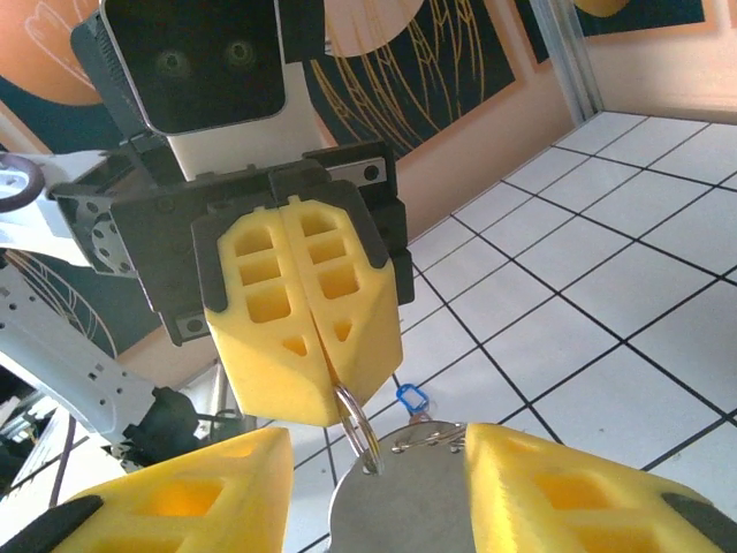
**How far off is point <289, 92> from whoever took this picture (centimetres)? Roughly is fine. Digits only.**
15

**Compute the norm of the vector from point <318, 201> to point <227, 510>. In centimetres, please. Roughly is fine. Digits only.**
10

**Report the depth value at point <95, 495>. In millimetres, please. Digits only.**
64

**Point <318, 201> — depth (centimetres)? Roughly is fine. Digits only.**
14

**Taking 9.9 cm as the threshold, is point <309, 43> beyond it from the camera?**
Yes

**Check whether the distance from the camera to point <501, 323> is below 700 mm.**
Yes

